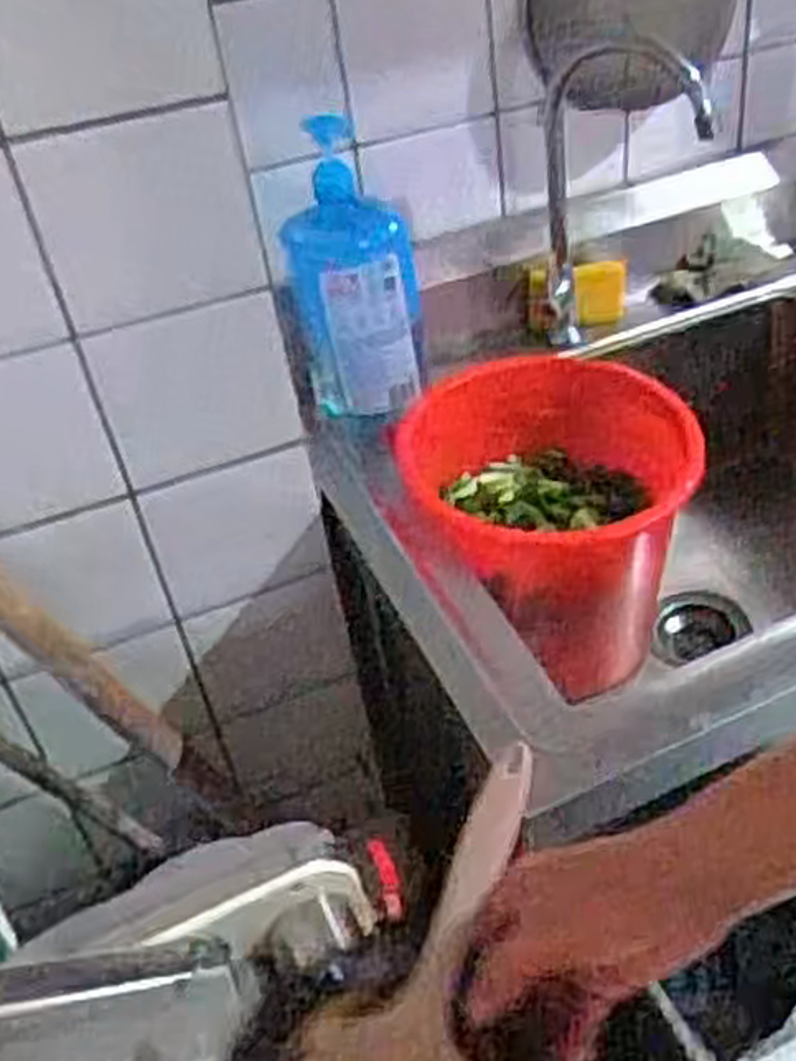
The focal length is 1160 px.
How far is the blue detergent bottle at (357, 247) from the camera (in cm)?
104.2
